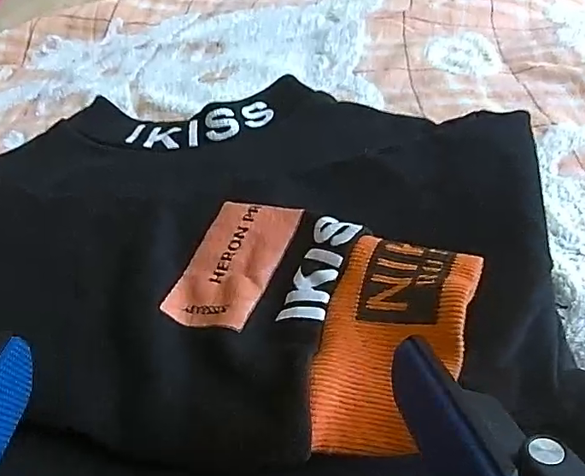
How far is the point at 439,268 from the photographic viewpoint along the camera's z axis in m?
0.191

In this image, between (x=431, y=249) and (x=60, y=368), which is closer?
(x=60, y=368)

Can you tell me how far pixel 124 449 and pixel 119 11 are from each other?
1.569 feet

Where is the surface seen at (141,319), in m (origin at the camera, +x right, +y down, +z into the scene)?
(-0.060, 0.033, 0.203)

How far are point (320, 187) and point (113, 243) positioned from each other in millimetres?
105

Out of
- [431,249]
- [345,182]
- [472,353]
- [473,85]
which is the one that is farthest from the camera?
[473,85]

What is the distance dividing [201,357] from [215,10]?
1.336 feet

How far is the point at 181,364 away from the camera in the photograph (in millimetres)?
185

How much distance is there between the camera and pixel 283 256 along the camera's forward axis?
22.2 centimetres

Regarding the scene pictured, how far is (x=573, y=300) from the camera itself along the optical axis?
0.206 m

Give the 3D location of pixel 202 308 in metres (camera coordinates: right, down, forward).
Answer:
(-0.035, 0.029, 0.207)

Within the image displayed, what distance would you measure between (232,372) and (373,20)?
1.110 ft

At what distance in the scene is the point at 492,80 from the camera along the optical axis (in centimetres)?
33.8

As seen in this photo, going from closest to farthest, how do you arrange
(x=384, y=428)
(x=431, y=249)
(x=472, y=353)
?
(x=384, y=428)
(x=472, y=353)
(x=431, y=249)

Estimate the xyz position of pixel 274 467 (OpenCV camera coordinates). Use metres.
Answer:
(-0.004, 0.076, 0.162)

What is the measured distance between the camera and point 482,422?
0.084 meters

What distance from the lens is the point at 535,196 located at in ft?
0.727

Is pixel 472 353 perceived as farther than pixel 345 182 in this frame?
No

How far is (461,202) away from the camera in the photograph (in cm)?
23.1

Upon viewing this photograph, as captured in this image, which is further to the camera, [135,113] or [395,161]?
[135,113]

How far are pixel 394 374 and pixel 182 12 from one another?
480 mm

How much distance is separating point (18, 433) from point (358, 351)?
135mm

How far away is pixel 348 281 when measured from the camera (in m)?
0.200
